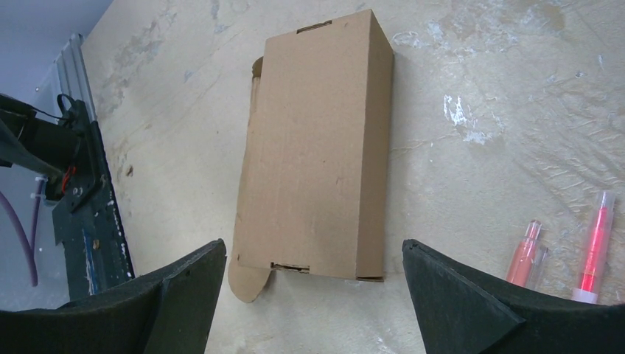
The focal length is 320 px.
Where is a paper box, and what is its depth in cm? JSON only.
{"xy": [317, 147], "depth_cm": 21.3}
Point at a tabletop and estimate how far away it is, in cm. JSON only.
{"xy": [480, 88], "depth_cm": 22.0}
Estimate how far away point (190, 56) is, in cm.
41.1
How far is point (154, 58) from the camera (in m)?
0.457
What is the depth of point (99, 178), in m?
0.440
